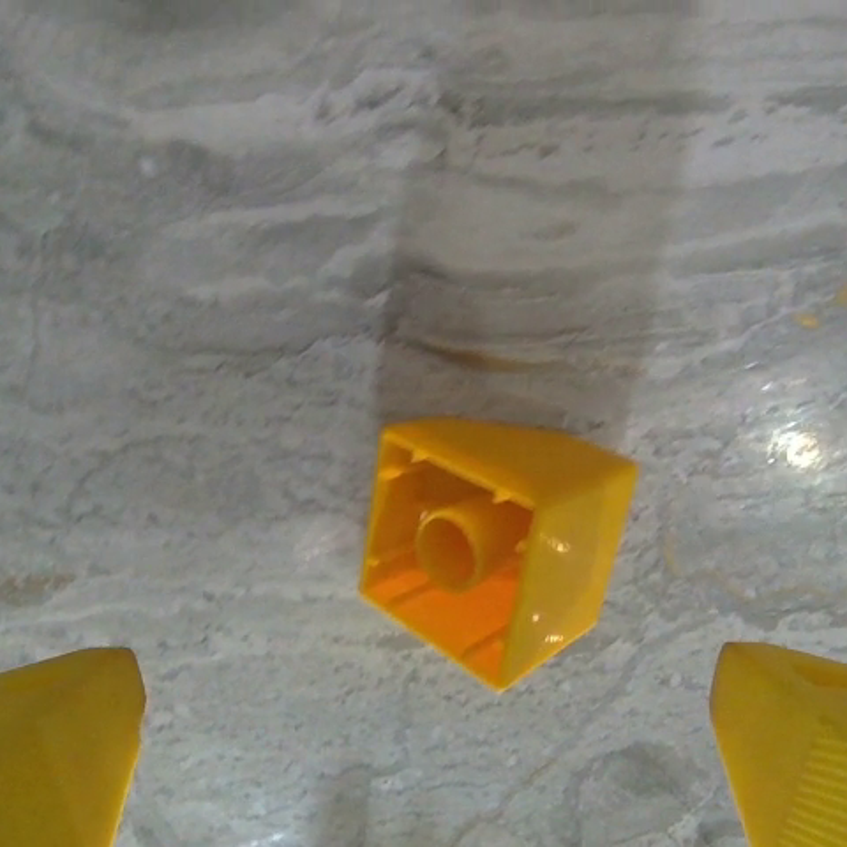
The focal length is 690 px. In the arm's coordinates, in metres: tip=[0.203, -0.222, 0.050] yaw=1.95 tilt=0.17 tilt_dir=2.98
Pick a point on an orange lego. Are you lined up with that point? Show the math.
Orange lego: at (498, 521)
Where the gripper would land: (412, 602)
Offset right in the image ≈ 0.012 m
Offset up in the image ≈ 0.017 m
Image right, in the arm's axes = (cos(yaw), sin(yaw)) = (cos(1.95), sin(1.95)) = (-0.370, 0.929)
Image up, in the arm's axes = (-sin(yaw), cos(yaw)) = (-0.929, -0.370)
Move = offset right * image right + offset up * image up = 0.012 * (-0.370, 0.929) + 0.017 * (-0.929, -0.370) = (-0.020, 0.005) m
New position = tip + move = (0.203, -0.222) + (-0.020, 0.005) = (0.183, -0.217) m
Distance to move = sqrt((-0.020)^2 + 0.005^2) = 0.021 m
Lined up (within 0.02 m)? 0.021 >= 0.02, so no
